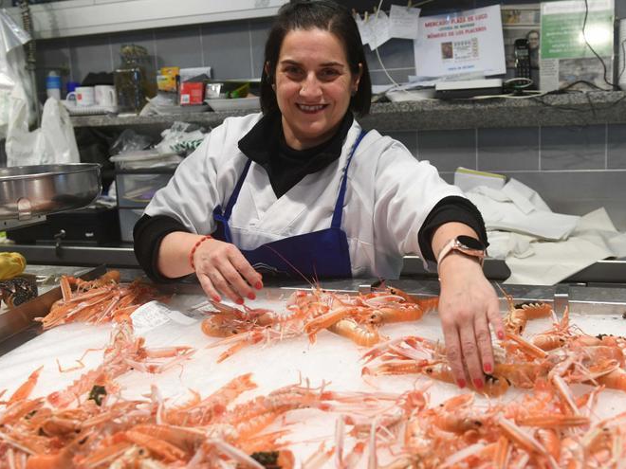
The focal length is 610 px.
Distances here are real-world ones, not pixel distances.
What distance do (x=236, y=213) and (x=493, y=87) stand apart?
1462mm

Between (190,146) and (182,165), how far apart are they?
1250 mm

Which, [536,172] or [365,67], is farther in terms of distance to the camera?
[536,172]

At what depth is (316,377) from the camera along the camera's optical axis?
1.21m

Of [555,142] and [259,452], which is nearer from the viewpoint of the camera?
[259,452]

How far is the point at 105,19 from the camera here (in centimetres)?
388

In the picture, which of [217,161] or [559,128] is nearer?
[217,161]

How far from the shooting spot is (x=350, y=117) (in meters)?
2.05

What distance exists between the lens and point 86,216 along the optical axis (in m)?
3.56

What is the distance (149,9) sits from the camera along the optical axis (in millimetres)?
3773

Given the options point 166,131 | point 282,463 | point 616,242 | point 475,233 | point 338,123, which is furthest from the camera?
point 166,131

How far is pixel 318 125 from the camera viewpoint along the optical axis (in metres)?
1.92

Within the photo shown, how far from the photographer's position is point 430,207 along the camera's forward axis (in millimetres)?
1637

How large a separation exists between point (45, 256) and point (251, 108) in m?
1.57

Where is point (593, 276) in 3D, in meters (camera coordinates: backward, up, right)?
(-2.60, -0.18, 1.23)

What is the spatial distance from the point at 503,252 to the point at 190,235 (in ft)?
4.97

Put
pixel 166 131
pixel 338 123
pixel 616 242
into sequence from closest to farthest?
1. pixel 338 123
2. pixel 616 242
3. pixel 166 131

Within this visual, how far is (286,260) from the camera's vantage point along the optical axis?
1957mm

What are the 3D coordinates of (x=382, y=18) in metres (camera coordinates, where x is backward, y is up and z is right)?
(-3.32, 1.19, 0.38)

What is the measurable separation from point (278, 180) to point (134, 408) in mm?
1132

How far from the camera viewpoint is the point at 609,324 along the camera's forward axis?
1.36 m

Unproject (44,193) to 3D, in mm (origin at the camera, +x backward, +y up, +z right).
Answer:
(-1421, 94, -617)

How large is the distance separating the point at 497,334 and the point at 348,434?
36cm
